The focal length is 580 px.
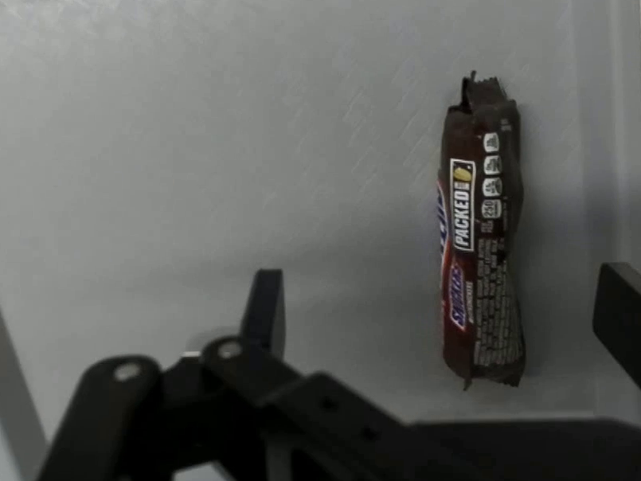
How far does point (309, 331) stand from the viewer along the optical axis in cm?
27.1

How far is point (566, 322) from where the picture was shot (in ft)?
0.897

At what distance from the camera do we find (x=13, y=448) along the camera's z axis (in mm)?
272

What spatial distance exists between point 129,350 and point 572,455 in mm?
225

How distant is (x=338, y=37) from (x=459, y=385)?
0.171 meters

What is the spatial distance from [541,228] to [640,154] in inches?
1.97

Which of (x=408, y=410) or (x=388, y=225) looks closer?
(x=388, y=225)

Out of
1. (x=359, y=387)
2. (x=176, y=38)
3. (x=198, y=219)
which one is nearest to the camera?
(x=176, y=38)

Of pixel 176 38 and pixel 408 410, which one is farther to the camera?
pixel 408 410

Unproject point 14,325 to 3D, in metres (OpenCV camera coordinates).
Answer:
(-0.138, 0.038, 0.266)

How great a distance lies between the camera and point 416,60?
23.7 centimetres

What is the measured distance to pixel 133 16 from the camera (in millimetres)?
230

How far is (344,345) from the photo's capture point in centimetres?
27.4

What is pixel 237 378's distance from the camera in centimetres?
10.4

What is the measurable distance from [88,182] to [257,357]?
0.558 ft

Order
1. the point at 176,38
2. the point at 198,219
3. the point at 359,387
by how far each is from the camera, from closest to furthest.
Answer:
the point at 176,38 → the point at 198,219 → the point at 359,387

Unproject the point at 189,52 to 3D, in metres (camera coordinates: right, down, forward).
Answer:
(-0.053, -0.076, 0.235)

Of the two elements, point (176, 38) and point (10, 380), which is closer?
point (176, 38)

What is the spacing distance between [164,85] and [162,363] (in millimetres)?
126

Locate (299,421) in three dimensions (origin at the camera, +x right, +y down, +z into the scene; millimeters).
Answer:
(-3, 27, 88)

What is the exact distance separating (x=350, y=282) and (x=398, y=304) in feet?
0.082

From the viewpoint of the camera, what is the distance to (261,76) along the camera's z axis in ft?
0.781

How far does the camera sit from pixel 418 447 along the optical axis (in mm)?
80
